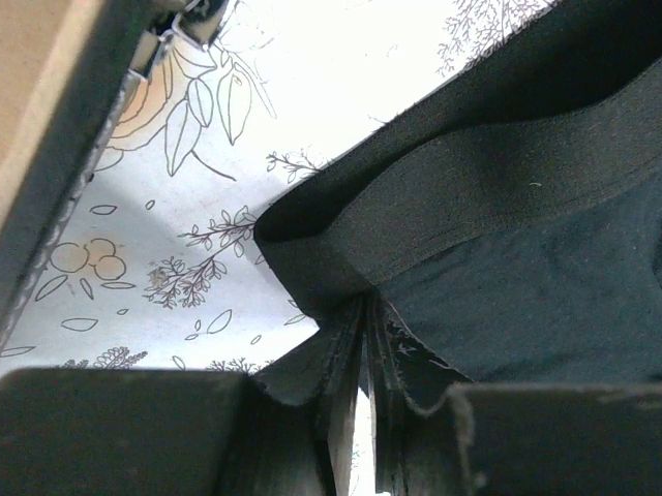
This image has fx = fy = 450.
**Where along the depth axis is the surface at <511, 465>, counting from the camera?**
2.9 centimetres

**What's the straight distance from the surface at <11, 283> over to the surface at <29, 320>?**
7.0 centimetres

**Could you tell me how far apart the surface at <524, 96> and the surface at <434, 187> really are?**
3.6 centimetres

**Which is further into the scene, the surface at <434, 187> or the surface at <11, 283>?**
the surface at <434, 187>

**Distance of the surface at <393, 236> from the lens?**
13.5 centimetres

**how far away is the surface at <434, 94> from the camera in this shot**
11.9 centimetres

